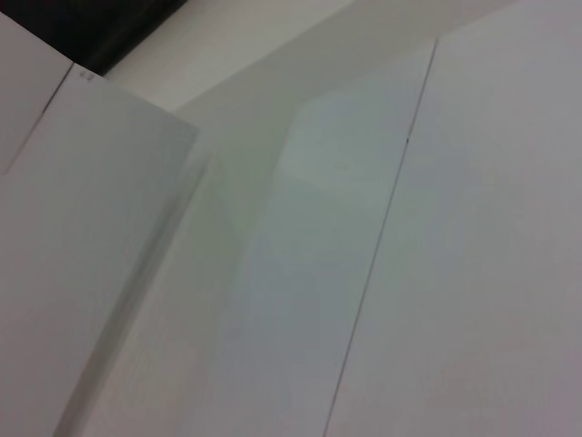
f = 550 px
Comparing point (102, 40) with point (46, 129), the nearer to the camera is point (46, 129).
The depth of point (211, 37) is 64.8 in.
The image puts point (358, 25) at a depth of 41.2 in.
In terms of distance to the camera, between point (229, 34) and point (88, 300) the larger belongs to point (229, 34).
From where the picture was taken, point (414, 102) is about 32.3 in away.
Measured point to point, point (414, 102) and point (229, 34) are 34.8 in apart.
